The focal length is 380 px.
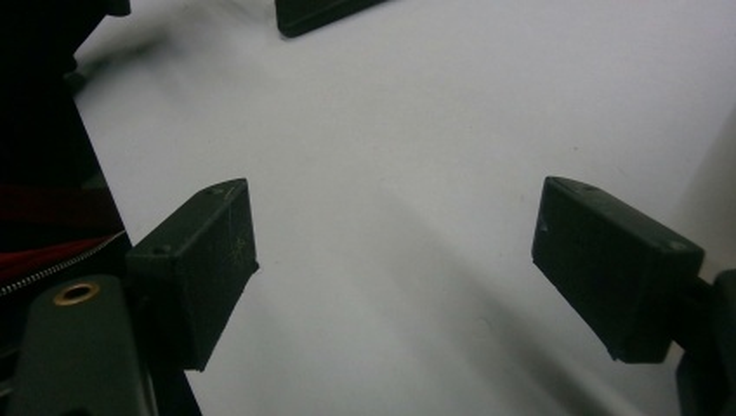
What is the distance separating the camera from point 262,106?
24.7cm

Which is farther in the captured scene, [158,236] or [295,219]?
[295,219]

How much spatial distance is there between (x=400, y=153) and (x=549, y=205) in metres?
0.103

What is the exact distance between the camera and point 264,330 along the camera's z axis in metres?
0.157

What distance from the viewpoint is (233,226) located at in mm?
91

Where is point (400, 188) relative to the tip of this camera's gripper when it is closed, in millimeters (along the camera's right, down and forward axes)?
(6, -16, 65)

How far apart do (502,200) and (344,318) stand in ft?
0.266

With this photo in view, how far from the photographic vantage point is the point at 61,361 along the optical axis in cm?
5.4

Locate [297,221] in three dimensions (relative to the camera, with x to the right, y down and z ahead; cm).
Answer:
(-3.4, 0.7, 18.4)

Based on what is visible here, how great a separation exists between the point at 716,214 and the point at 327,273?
5.71 inches

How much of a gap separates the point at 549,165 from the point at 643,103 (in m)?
0.052

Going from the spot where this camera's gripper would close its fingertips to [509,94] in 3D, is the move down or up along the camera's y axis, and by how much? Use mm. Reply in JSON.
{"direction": "up", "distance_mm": 64}

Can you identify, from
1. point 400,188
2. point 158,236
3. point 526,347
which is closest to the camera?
point 158,236

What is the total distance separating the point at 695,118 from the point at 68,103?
1.527 feet

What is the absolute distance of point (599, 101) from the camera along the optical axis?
6.77 inches

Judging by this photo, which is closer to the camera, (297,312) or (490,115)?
(297,312)

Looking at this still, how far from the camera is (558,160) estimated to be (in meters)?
0.161

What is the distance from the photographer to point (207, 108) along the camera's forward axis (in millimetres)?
265

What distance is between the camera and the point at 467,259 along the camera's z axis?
14.8 centimetres

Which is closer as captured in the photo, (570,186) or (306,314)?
(570,186)

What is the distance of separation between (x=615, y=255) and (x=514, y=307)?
0.209 feet

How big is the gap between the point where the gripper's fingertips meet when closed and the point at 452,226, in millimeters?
53

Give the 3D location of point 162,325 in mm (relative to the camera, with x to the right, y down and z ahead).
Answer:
(-39, 22, 70)

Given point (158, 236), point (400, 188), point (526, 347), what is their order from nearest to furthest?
point (158, 236) < point (526, 347) < point (400, 188)

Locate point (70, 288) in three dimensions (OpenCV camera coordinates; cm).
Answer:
(-5.4, 1.5, 6.8)

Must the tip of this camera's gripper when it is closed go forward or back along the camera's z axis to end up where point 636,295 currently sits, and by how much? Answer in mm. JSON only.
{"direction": "back", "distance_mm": 43}

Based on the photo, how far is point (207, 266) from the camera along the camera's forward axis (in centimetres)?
7.7
